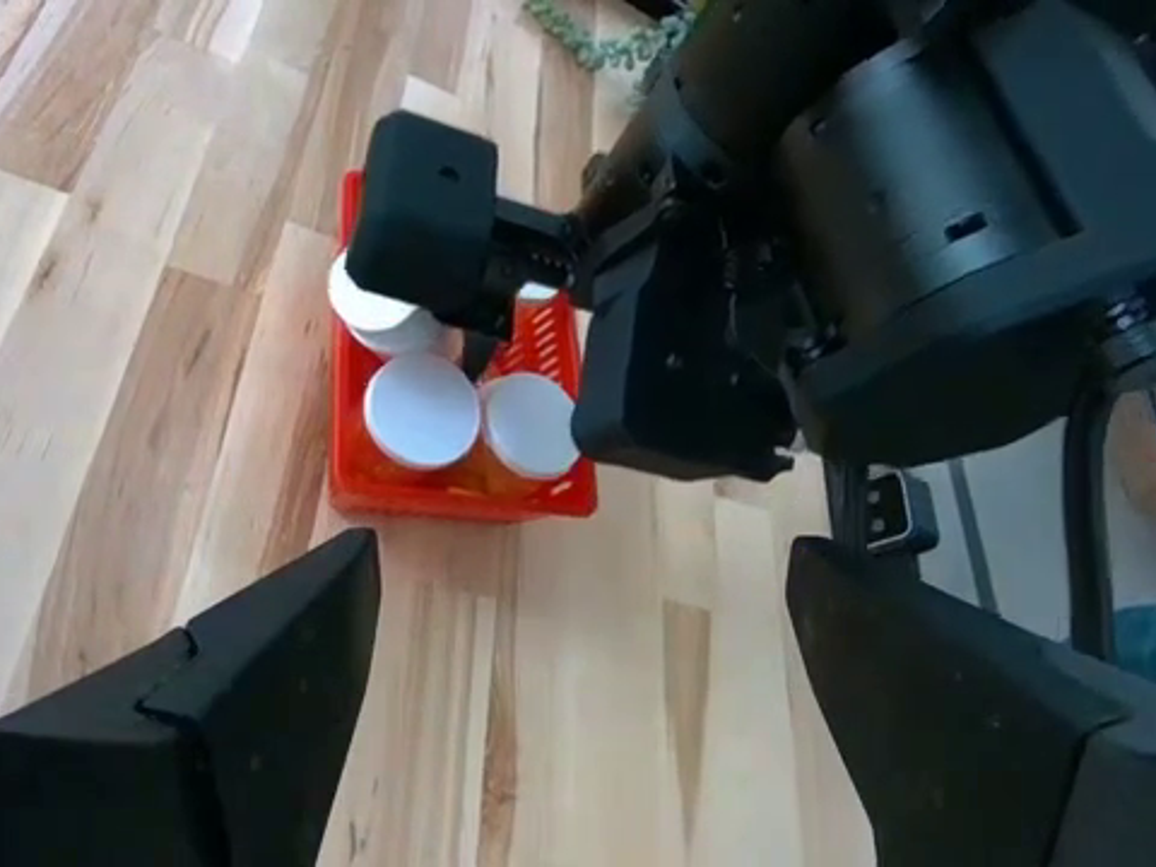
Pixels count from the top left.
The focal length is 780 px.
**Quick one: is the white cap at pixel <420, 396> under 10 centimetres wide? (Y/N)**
Y

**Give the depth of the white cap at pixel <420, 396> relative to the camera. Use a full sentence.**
The depth of the white cap at pixel <420, 396> is 29.8 centimetres.

